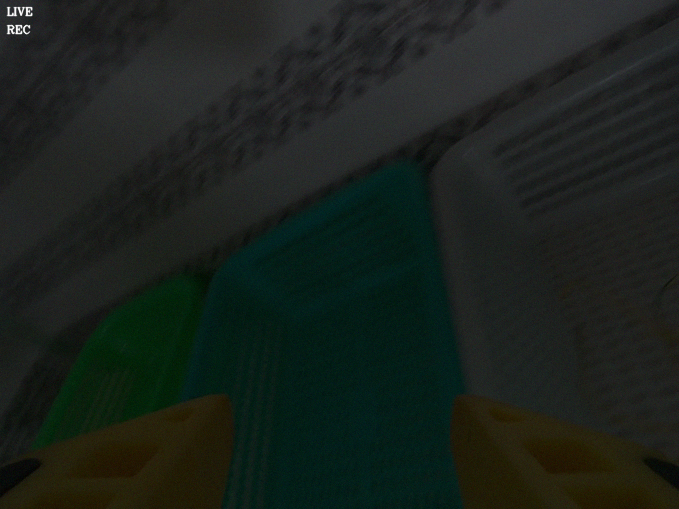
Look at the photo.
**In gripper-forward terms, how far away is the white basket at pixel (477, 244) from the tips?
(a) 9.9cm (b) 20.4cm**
(b) 20.4cm

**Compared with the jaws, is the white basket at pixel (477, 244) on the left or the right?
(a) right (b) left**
(a) right

